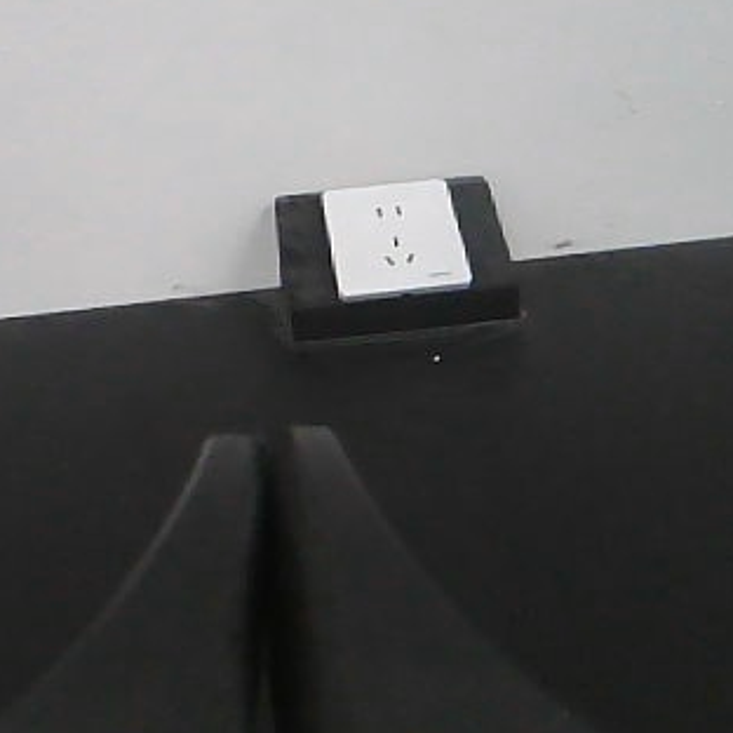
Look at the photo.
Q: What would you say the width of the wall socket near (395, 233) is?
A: Around 3.3in.
